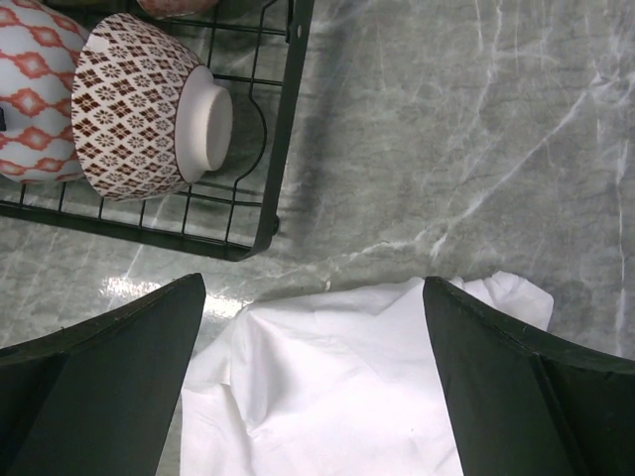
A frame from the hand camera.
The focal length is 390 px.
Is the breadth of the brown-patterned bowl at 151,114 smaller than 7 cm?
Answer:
No.
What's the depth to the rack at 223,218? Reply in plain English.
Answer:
The range from the camera to the rack at 223,218 is 32.1 cm.
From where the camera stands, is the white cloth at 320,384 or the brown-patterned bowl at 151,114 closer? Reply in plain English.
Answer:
Comparing the white cloth at 320,384 with the brown-patterned bowl at 151,114, the nearer to the camera is the brown-patterned bowl.
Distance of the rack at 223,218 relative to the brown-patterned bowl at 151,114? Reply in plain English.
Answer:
distance from the brown-patterned bowl at 151,114 to the rack at 223,218 is roughly 12.2 cm
